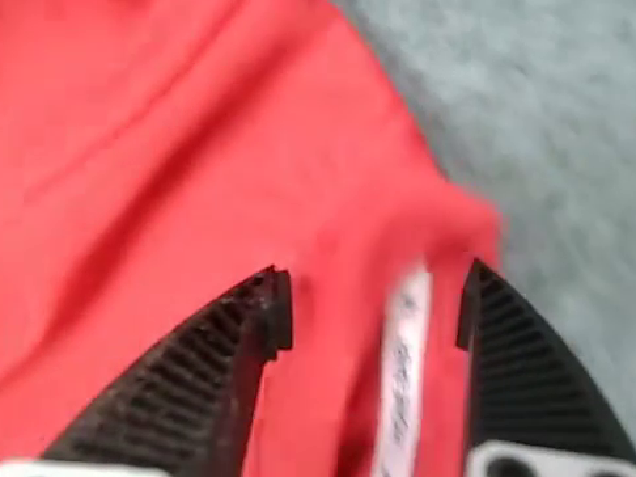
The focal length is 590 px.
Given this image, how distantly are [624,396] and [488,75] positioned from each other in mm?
93

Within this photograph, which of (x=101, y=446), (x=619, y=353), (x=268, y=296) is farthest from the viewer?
(x=619, y=353)

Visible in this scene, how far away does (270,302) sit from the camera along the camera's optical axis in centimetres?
12.2

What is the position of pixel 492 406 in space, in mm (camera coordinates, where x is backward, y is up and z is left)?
(-90, -25, -26)

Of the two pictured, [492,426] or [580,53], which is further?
[580,53]

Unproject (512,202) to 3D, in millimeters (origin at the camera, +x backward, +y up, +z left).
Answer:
(-142, 9, -47)

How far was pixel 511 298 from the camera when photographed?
116 mm

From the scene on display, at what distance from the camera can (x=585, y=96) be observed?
0.13 m

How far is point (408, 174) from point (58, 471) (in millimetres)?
85

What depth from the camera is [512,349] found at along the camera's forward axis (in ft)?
0.34

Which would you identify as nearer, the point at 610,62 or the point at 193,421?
the point at 193,421

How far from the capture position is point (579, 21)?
126mm

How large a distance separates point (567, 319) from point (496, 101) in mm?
59

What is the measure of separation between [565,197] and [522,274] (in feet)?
0.07

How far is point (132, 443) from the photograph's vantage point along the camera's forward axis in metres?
0.09

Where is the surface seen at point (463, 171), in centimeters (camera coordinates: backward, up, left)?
(-14.1, 1.6, -3.5)

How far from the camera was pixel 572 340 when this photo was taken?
0.15 metres

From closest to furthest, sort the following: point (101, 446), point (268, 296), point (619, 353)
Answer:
point (101, 446) → point (268, 296) → point (619, 353)

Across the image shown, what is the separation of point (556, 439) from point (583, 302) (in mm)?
76

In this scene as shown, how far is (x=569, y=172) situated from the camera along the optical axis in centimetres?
13.8

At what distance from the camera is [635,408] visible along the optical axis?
160mm

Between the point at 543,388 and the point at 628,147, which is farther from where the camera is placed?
the point at 628,147
